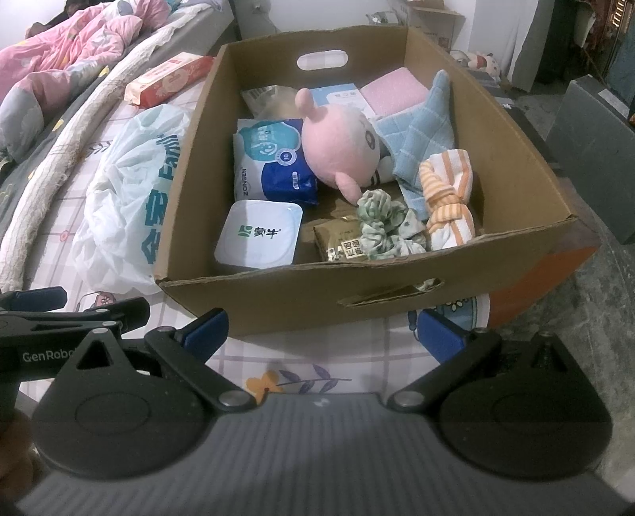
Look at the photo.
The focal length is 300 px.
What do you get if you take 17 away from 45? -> 28
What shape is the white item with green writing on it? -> It looks like a square with rounded corners.
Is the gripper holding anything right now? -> No, its jaws are open and there is nothing between them.
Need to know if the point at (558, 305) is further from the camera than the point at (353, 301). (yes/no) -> yes
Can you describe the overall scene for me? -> An open cardboard box holding a pink plush toy, folded and knotted cloths, and several packaged items sits on a patterned cloth surface. A white plastic bag lies to its left, with rumpled bedding behind it. A black gripper with blue tips is in the foreground, and a grey floor is visible on the right.
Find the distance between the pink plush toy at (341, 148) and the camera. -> 26.4 cm
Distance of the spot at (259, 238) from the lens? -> 22.8 cm
